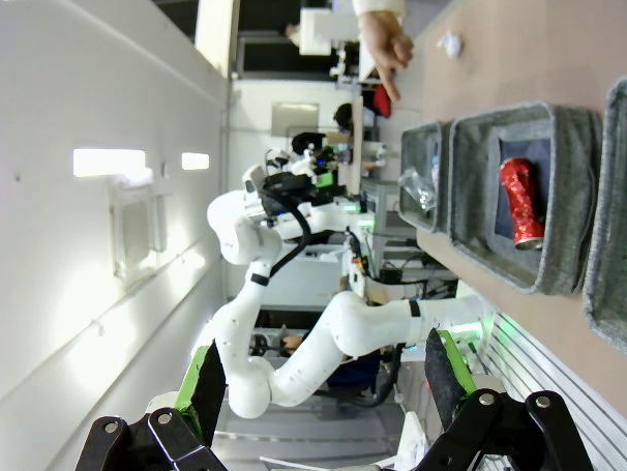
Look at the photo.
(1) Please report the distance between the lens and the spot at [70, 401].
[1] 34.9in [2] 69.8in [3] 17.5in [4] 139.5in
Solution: 2
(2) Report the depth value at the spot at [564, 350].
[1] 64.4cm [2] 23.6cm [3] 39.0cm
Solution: 3
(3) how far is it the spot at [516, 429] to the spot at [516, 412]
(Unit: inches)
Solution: 0.2in
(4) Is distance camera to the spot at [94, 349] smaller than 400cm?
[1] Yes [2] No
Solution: 1
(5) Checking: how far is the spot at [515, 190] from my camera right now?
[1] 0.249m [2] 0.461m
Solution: 2
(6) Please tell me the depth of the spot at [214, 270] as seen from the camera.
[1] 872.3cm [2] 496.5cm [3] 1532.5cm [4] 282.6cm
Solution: 2
